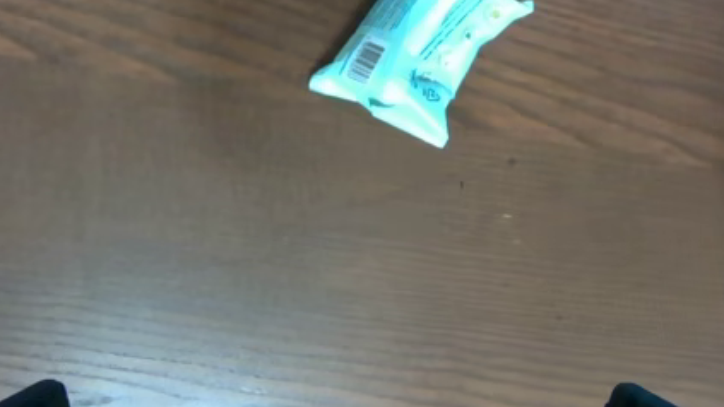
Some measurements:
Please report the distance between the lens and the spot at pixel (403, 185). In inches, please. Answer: Close to 13.8 inches.
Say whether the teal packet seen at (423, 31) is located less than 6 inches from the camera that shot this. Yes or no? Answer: no
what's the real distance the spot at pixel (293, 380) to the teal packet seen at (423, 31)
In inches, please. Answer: About 8.6 inches.
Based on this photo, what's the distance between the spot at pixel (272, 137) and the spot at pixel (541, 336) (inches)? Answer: Looks like 8.6 inches.
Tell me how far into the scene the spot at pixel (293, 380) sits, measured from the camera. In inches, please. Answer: Close to 12.9 inches.
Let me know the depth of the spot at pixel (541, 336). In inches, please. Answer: 14.6 inches.
